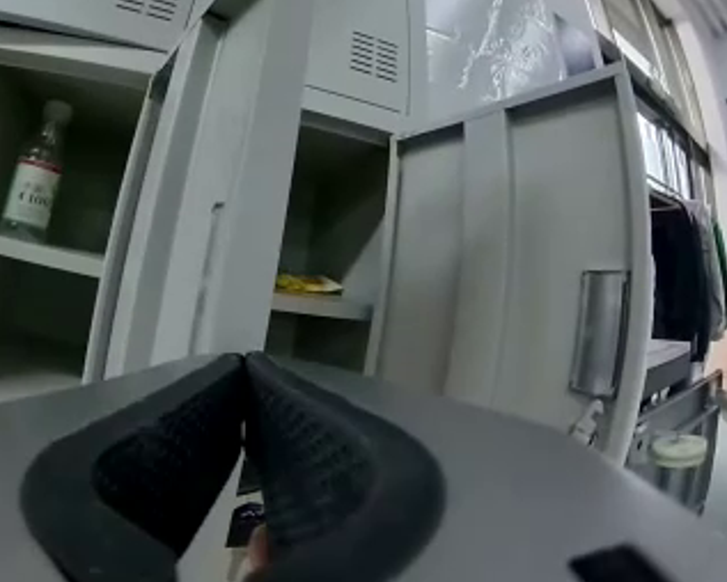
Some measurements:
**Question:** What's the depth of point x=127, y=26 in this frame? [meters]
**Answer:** 0.235 meters

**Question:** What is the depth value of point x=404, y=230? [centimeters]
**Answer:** 40.9 centimeters

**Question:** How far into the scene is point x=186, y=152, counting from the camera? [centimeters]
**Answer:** 17.6 centimeters

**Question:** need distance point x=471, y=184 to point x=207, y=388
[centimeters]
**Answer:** 30.8 centimeters

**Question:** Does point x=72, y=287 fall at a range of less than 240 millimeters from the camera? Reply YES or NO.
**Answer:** NO

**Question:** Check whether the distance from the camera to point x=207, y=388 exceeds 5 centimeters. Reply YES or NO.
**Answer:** YES

